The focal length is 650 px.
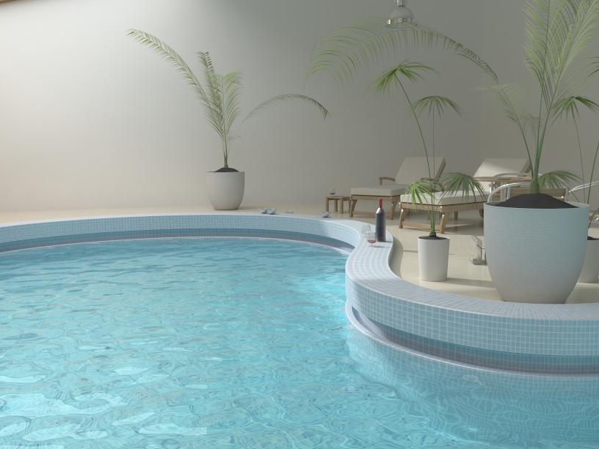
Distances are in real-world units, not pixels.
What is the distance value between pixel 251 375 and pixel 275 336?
0.78 meters

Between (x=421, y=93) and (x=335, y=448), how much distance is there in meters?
10.8

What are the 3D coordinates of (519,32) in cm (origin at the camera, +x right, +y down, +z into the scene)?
(401, -350, 1173)

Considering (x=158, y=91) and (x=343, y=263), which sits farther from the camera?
(x=158, y=91)

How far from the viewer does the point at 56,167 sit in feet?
37.0

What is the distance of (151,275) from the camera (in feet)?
21.9

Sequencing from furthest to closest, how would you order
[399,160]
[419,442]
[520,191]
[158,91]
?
[399,160] > [158,91] > [520,191] > [419,442]

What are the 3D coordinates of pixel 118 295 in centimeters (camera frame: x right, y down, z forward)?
(-161, 63, 580)

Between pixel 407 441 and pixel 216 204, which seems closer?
pixel 407 441

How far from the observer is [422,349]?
13.4ft

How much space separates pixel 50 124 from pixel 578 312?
978 centimetres

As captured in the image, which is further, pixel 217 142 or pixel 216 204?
pixel 217 142

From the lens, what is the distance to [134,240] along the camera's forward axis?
30.5 feet

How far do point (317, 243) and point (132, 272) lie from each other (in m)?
2.75

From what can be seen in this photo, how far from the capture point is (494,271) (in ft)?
13.8

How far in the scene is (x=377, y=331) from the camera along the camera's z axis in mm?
4519

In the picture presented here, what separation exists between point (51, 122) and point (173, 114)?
2.06 metres

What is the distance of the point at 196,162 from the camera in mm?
11853

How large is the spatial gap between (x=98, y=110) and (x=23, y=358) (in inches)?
315

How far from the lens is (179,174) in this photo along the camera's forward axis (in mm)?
11804

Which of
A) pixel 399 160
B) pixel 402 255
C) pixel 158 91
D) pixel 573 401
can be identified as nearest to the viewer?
pixel 573 401

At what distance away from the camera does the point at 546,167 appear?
36.5 feet

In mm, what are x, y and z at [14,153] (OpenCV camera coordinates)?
(-4834, -1204, 11097)
